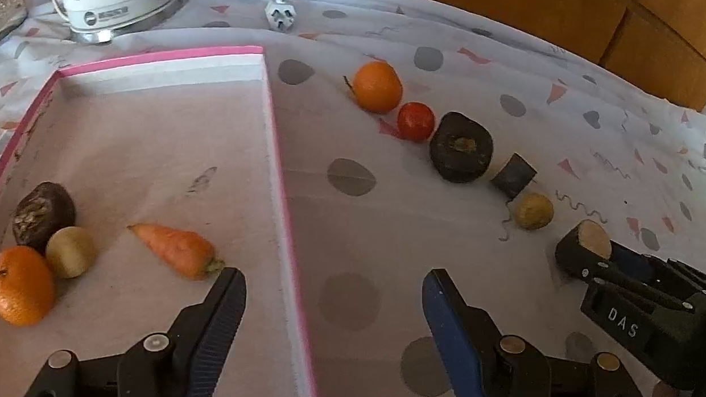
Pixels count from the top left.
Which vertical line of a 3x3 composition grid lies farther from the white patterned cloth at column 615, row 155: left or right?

left

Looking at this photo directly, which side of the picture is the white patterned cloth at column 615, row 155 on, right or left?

right

